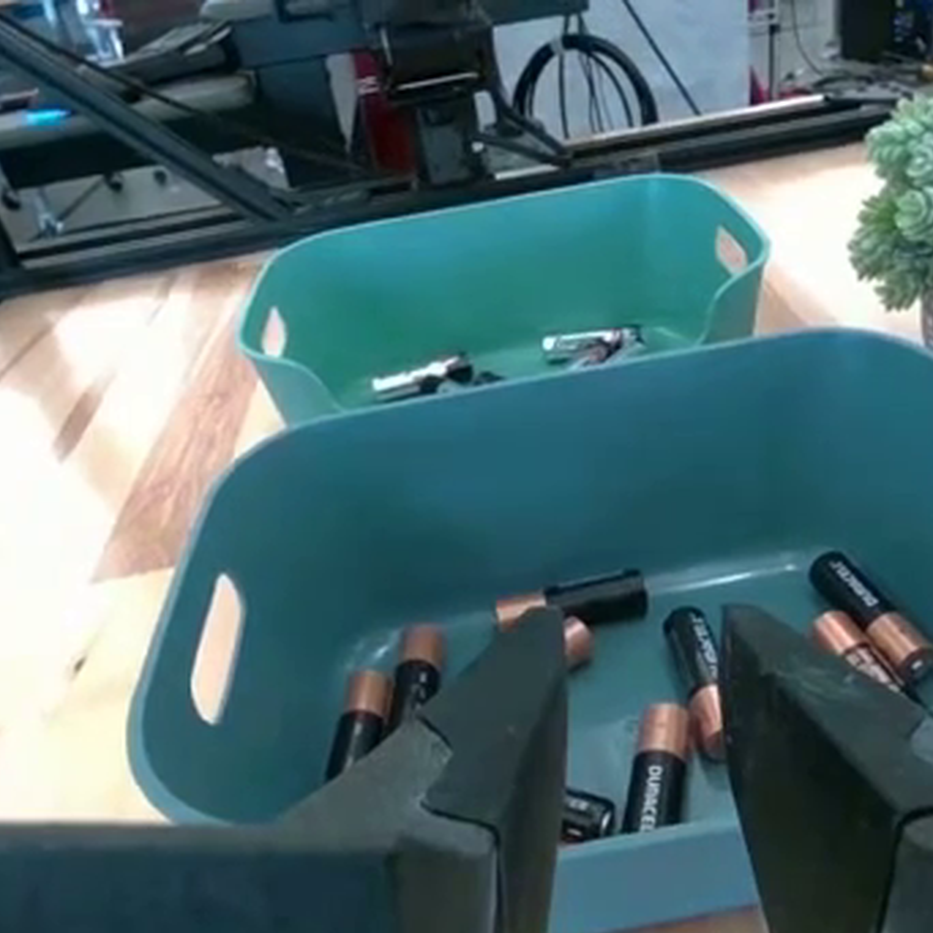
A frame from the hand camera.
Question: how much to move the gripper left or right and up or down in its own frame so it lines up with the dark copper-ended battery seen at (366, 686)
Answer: The in-plane displacement from the gripper axis to the dark copper-ended battery seen at (366, 686) amounts to 0.064 metres to the left and 0.086 metres down.

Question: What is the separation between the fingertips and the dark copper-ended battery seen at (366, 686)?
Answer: Something like 0.167 metres.

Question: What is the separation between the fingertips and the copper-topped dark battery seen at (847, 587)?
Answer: Something like 0.175 metres.

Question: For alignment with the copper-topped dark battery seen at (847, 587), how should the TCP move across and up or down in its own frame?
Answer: The gripper should go 0.078 metres to the right and 0.062 metres down.

